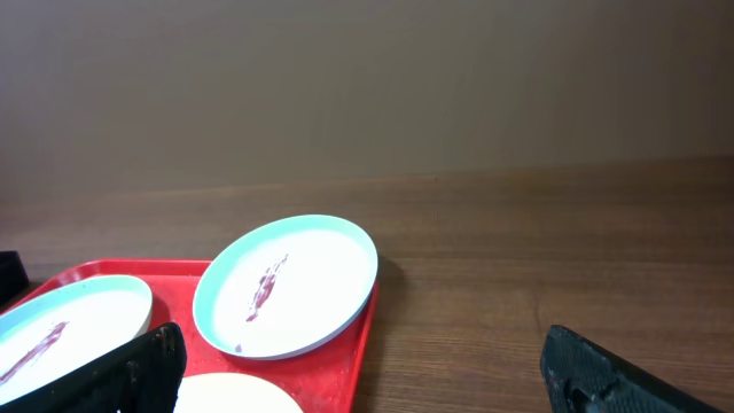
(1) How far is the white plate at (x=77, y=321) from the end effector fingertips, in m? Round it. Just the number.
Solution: 0.43
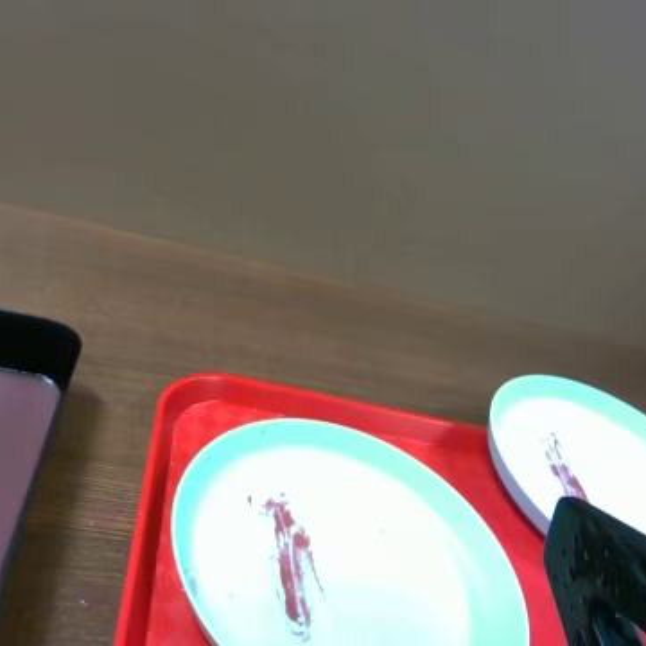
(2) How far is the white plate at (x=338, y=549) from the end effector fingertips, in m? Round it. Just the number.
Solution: 0.24
